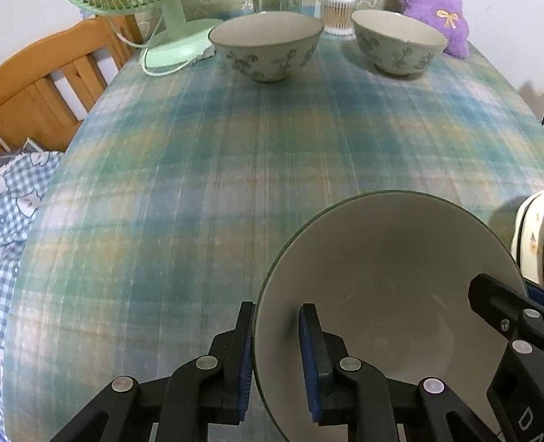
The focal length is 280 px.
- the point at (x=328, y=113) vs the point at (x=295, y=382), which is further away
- the point at (x=328, y=113)
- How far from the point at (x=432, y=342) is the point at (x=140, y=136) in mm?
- 320 millimeters
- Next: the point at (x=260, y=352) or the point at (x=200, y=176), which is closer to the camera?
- the point at (x=260, y=352)
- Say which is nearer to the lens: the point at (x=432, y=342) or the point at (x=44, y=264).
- the point at (x=432, y=342)
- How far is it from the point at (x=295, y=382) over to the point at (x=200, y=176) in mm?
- 185 millimeters
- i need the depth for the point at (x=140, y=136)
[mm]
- 272 millimeters
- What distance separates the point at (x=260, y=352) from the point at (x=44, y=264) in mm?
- 244 millimeters
